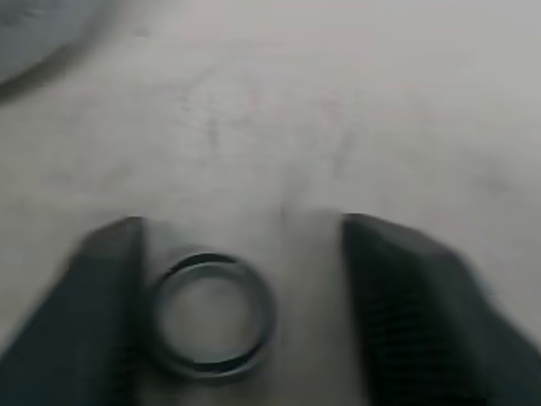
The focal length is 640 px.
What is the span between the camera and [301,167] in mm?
117

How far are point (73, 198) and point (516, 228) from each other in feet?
0.248

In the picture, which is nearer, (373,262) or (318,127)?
(373,262)

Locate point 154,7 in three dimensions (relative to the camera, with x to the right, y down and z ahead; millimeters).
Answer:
(-25, -43, 135)

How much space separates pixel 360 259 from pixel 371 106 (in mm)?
43

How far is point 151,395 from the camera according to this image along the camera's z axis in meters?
0.088

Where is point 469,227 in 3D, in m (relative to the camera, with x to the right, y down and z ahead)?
(0.033, 0.004, 0.113)

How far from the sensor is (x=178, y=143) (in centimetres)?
11.7

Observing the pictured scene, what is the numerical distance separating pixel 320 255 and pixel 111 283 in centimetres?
4.0

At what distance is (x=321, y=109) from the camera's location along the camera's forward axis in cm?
12.3

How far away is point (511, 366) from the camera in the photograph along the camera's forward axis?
7.1cm

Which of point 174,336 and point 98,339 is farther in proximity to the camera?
point 174,336

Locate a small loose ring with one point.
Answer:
[214,315]

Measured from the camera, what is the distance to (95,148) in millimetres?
115

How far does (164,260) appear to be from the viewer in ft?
0.330

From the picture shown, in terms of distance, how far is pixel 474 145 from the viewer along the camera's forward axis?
0.399 ft

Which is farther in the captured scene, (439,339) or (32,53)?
(32,53)
